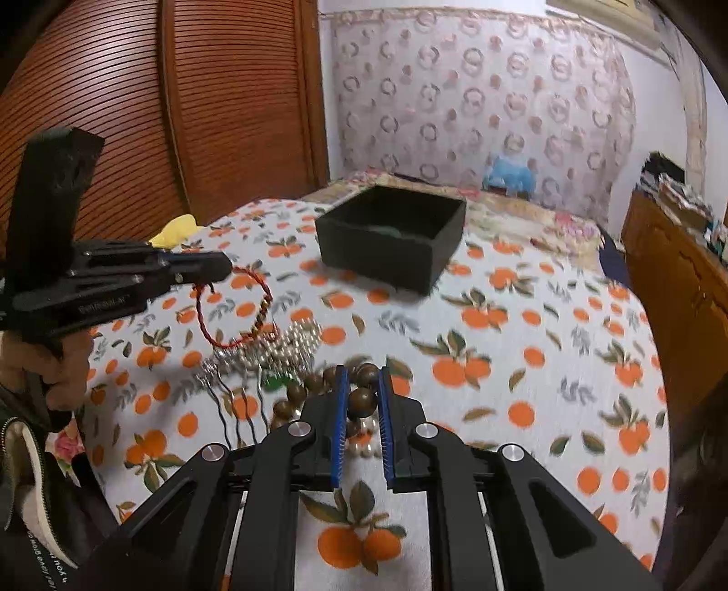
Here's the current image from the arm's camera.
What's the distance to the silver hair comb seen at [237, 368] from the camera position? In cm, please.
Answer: 20.7 cm
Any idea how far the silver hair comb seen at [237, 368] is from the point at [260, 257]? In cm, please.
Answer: 17.3 cm
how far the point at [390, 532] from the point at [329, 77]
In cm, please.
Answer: 258.0 cm
